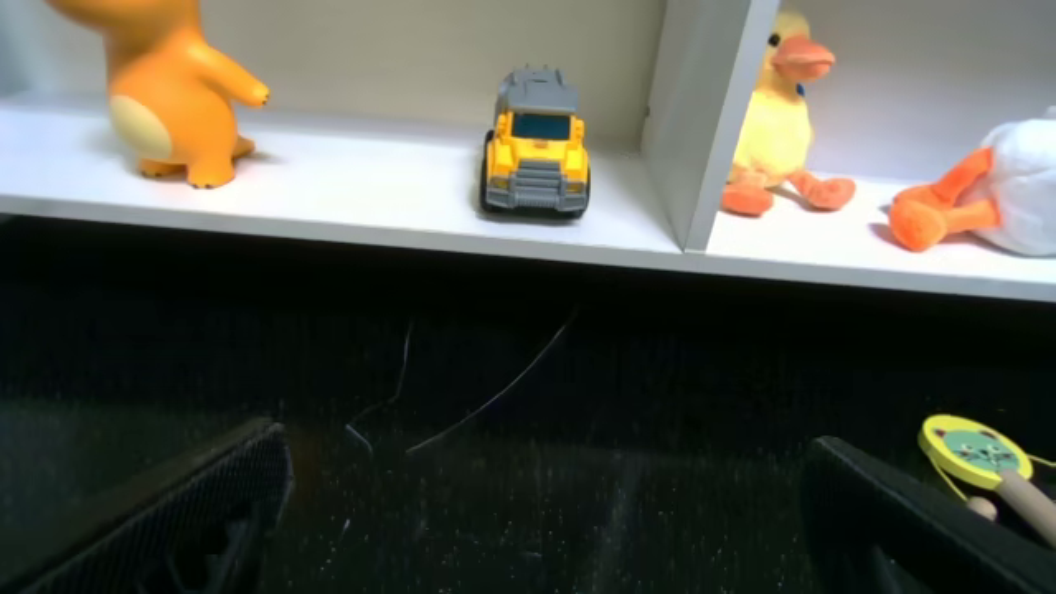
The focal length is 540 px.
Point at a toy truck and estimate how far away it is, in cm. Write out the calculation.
Position in the image: (537, 162)
Edges: (535, 70), (535, 210)
Span in pixels = 210 − 70 = 140 px
Actual span ≈ 7.9 cm
Distance = focal length × actual span / span in pixels = 540 × 7.9 / 140 = 30.5 cm
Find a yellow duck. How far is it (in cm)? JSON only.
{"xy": [776, 141], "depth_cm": 34.1}
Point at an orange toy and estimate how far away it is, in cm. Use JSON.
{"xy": [174, 81], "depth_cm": 28.5}
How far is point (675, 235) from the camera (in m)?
0.31
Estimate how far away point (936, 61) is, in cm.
37.3
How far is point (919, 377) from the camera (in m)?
0.36
